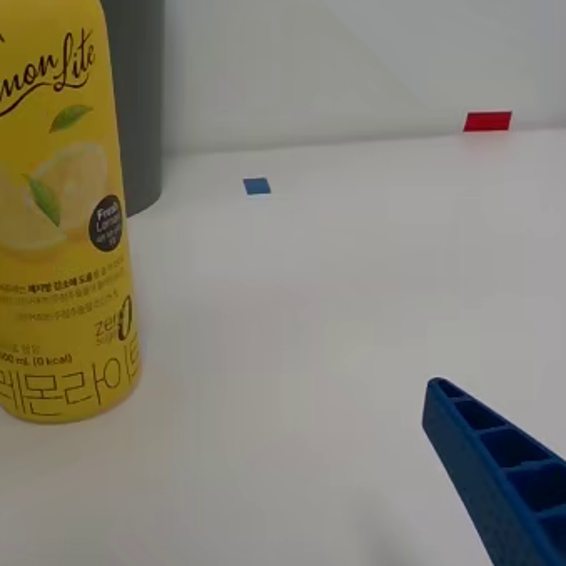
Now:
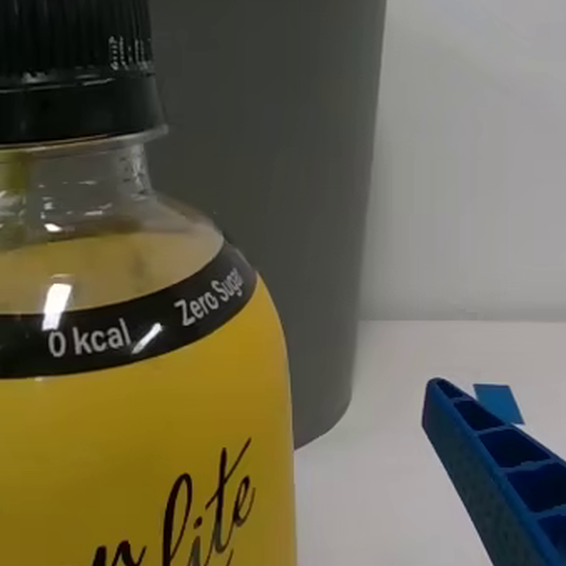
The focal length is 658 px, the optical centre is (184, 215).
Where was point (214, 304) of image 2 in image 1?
out of view
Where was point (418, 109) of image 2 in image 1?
out of view
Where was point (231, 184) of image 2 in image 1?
hidden
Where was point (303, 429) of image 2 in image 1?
[127, 205]
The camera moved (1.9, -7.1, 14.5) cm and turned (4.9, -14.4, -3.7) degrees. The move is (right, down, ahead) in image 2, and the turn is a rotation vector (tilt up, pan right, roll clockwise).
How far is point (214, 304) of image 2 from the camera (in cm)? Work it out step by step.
Match in image 1: out of view, so can't triangulate
Depth ≈ 8.3 cm
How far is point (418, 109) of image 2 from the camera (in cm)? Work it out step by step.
Match in image 1: out of view, so can't triangulate
Depth ≈ 40.5 cm
